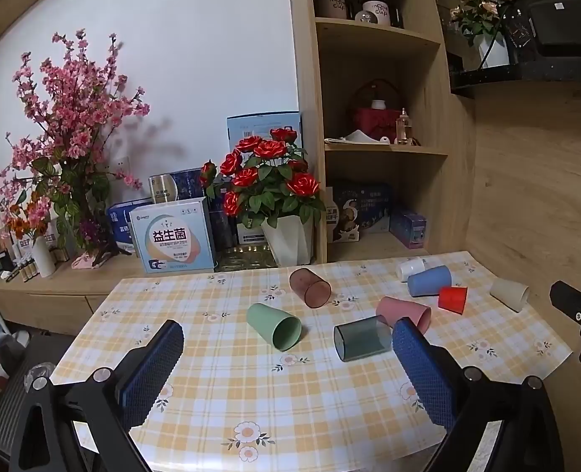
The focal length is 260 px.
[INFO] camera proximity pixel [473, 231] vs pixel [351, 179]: pixel [473, 231]
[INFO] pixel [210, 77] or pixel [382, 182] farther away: pixel [382, 182]
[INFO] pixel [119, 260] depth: 953 millimetres
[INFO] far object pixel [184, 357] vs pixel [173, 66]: pixel [173, 66]
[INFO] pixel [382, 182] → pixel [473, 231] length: 439 millimetres
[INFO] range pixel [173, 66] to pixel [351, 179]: 909 millimetres
